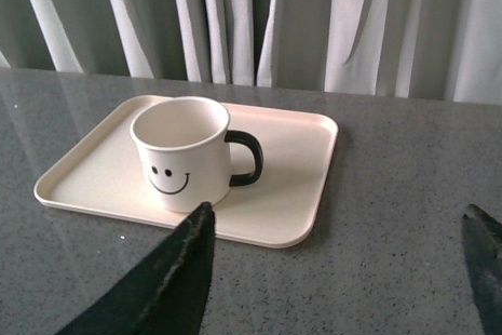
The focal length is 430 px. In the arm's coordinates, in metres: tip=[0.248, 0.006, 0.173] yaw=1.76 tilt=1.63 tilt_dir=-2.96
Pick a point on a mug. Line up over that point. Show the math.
Mug: pixel (182, 152)
Spot straight below the gripper: below the picture
Error right in the picture: about -0.117 m
Error up in the picture: about 0.245 m
Picture right, in the arm's axes = (cos(yaw), sin(yaw)) = (cos(1.76), sin(1.76)) = (-0.188, 0.982)
Picture up, in the arm's axes = (-sin(yaw), cos(yaw)) = (-0.982, -0.188)
Move = error right * picture right + error up * picture up = -0.117 * (-0.188, 0.982) + 0.245 * (-0.982, -0.188) = (-0.219, -0.161) m
Goal = tip + move = (0.248, 0.006) + (-0.219, -0.161) = (0.029, -0.155) m
Distance to move = sqrt((-0.219)^2 + (-0.161)^2) = 0.272 m
Already lined up (within 0.02 m)? 0.272 >= 0.02, so no
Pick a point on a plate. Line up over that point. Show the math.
Plate: pixel (283, 181)
Spot straight below the gripper: below the picture
Error right in the picture: about -0.035 m
Error up in the picture: about 0.314 m
Picture right, in the arm's axes = (cos(yaw), sin(yaw)) = (cos(1.76), sin(1.76)) = (-0.188, 0.982)
Picture up, in the arm's axes = (-sin(yaw), cos(yaw)) = (-0.982, -0.188)
Move = error right * picture right + error up * picture up = -0.035 * (-0.188, 0.982) + 0.314 * (-0.982, -0.188) = (-0.302, -0.093) m
Goal = tip + move = (0.248, 0.006) + (-0.302, -0.093) = (-0.054, -0.087) m
Distance to move = sqrt((-0.302)^2 + (-0.093)^2) = 0.316 m
Already lined up (within 0.02 m)? 0.316 >= 0.02, so no
